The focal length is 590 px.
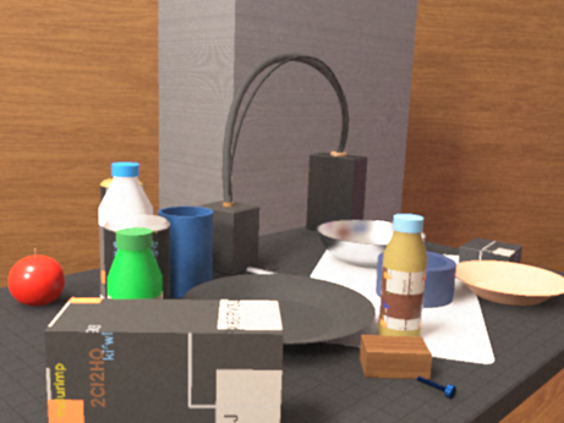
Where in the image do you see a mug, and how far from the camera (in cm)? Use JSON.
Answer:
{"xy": [189, 247], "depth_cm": 71.9}

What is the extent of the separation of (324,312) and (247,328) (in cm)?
29.0

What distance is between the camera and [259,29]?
162.6cm

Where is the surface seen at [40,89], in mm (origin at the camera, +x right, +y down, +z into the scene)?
(-1102, -556, 2690)

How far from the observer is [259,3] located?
1610 mm

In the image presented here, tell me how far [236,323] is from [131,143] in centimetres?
256.0

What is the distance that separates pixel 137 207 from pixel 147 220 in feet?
0.219

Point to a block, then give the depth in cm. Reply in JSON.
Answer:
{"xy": [395, 357], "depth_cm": 53.7}

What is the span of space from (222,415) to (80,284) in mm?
420

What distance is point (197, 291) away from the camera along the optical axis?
27.17 inches

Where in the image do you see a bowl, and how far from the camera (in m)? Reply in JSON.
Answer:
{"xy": [357, 234], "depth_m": 0.983}

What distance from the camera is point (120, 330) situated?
0.395 m

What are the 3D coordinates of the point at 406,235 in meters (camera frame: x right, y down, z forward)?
(0.127, 0.025, 0.604)

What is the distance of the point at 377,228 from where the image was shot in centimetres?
98.4

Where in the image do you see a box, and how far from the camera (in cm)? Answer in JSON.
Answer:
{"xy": [489, 251], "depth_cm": 90.4}

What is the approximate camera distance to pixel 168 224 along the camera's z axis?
596 millimetres

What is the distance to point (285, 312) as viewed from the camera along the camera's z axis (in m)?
0.682

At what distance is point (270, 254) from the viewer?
94.1cm
